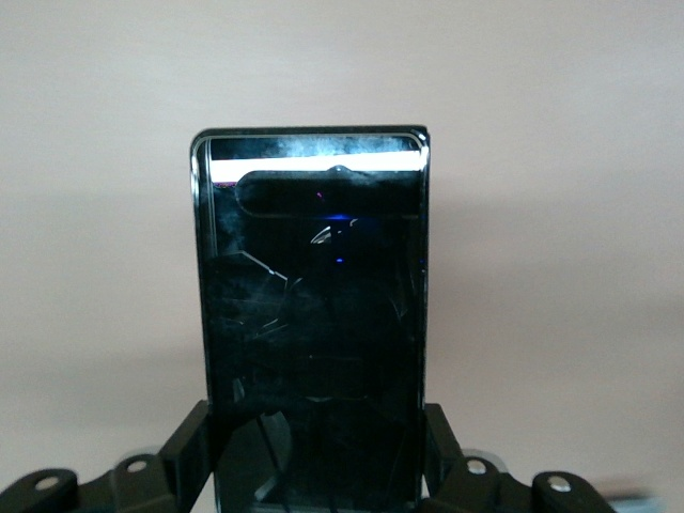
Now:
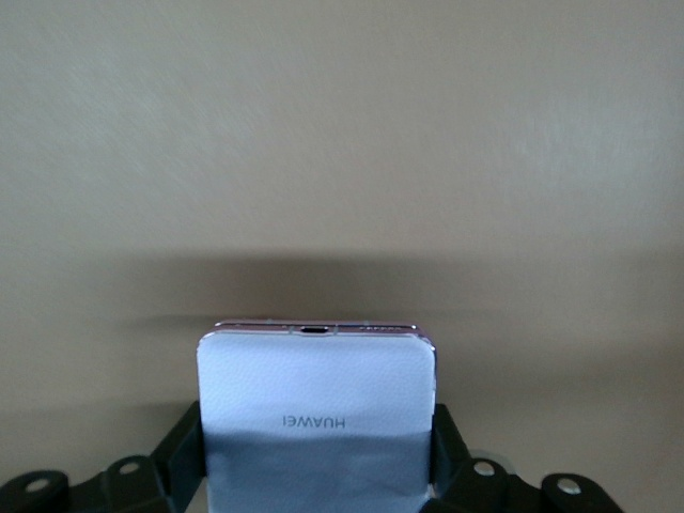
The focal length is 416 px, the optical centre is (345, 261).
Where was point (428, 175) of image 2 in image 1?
[594, 214]
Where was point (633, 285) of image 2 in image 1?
out of view
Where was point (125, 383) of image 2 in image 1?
[430, 336]
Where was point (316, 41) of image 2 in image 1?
[534, 148]
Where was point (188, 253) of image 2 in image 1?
[463, 269]
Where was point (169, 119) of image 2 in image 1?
[456, 201]
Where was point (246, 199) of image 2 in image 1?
[493, 238]
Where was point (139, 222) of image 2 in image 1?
[440, 255]
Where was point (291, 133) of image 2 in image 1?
[518, 200]
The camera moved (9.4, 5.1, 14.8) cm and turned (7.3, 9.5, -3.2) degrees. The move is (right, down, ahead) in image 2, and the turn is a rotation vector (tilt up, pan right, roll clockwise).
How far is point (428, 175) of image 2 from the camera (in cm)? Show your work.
In image 1: (594, 214)
Lens distortion: small
Without the rotation = (594, 214) rotated by (-7.3, -9.5, 3.2) degrees = (508, 280)
Parallax in y = 280 - 175 = 105 px
Pixels from centre = 280 - 261 = 19 px
Depth = (focal length * move down - pixels from centre * move ahead) / parallax = (416 * 5.1 - 19 * 14.8) / 105 = (2121.6 - 281.2) / 105 = 1840.4 / 105 = 17.5 cm
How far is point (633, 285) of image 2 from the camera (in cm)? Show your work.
In image 1: out of view, so can't triangulate
Estimated depth ~ 21.1 cm
